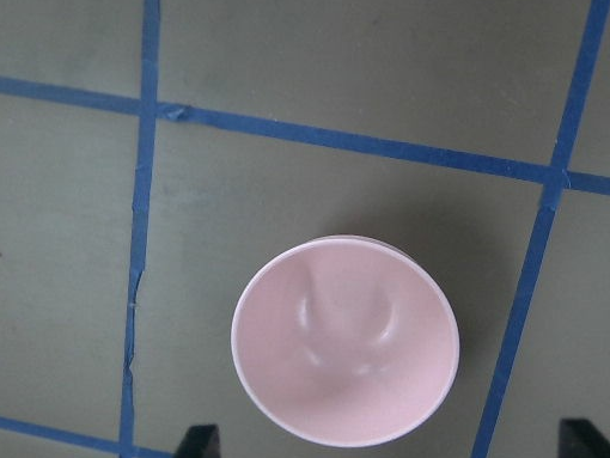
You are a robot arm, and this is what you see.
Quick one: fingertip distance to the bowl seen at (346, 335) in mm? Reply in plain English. The gap from the gripper tips to the bowl is around 182 mm.
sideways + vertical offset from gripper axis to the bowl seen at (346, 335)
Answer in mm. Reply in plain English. In the gripper frame, pointing the fingers straight at the bowl seen at (346, 335) calls for a shift of 13 mm left and 23 mm down.
